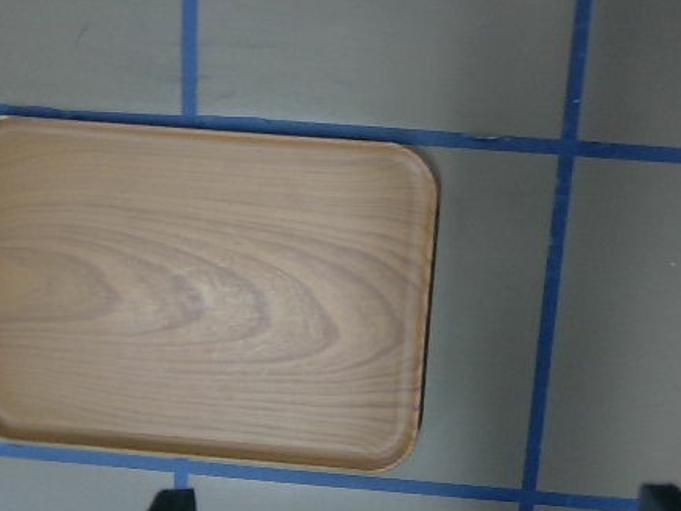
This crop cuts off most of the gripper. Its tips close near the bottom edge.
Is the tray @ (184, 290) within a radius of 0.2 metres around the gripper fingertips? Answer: No.
